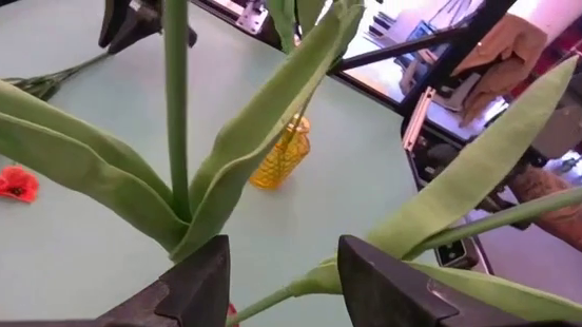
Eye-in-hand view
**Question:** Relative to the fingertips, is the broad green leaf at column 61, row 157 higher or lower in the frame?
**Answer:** Higher.

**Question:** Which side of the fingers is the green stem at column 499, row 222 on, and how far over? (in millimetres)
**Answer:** Right by 67 millimetres.

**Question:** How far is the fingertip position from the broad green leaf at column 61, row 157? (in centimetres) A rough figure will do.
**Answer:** 7 centimetres.

